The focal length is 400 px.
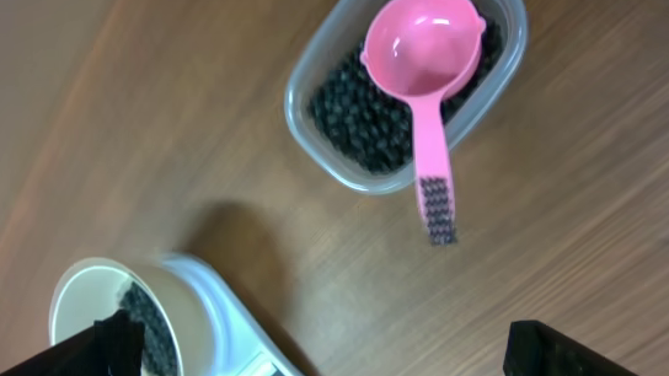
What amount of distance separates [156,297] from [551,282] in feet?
1.002

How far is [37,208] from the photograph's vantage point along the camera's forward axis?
534 millimetres

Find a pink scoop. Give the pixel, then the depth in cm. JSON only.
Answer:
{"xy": [421, 52], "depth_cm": 27.3}

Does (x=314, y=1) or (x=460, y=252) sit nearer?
(x=460, y=252)

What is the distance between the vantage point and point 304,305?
1.243ft

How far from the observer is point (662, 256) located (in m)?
0.270

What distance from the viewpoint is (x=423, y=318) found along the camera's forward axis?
0.336 meters

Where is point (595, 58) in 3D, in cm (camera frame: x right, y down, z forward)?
(18.0, -8.9, 27.7)

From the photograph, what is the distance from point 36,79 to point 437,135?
1.618 feet

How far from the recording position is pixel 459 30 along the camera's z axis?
0.830 feet

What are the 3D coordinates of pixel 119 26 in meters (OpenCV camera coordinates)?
(-0.245, -0.185, 0.448)

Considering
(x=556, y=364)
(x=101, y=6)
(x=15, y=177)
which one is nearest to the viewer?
(x=556, y=364)

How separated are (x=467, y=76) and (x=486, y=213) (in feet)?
0.375

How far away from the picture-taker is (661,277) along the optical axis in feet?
0.888

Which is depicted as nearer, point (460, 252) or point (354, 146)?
point (354, 146)

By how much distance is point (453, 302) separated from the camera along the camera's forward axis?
0.325m

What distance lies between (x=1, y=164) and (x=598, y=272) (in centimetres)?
68.8

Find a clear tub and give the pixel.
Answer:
(304,132)

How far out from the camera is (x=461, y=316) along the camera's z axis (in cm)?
32.3
